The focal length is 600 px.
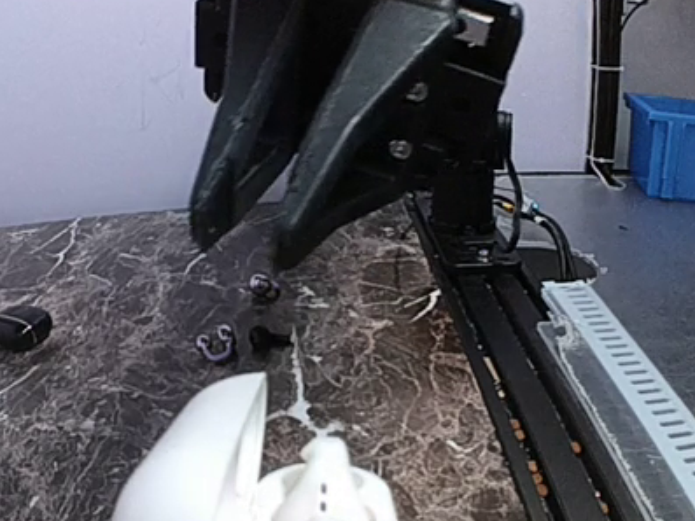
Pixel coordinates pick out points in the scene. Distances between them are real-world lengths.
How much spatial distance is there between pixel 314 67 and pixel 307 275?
1.227 feet

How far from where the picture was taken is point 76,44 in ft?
2.32

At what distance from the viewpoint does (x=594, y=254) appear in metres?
0.54

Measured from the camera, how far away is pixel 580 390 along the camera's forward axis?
0.35 metres

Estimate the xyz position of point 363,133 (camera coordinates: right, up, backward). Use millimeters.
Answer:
(4, 31, -143)

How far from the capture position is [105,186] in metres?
0.79

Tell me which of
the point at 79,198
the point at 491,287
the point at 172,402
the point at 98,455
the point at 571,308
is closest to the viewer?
the point at 98,455

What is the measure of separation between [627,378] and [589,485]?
4.17 inches

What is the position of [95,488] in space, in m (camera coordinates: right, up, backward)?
(-0.135, -0.121, -0.286)

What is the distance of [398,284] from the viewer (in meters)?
0.50

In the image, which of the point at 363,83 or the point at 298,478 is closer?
the point at 298,478

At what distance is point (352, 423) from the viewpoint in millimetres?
337

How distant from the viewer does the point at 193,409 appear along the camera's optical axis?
3.50 inches

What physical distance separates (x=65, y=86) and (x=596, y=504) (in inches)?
30.34

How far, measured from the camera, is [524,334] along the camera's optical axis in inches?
16.72

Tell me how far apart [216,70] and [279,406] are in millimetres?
217

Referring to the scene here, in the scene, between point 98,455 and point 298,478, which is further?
point 98,455

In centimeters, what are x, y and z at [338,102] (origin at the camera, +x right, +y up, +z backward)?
(-0.2, 3.8, -14.1)

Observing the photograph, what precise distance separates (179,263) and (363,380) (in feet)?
0.87

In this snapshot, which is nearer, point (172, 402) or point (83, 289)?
point (172, 402)

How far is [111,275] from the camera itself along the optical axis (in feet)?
1.79

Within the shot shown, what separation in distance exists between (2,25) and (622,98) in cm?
86.4

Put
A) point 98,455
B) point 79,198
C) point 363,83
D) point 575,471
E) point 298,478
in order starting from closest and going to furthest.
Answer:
point 298,478 < point 363,83 < point 575,471 < point 98,455 < point 79,198
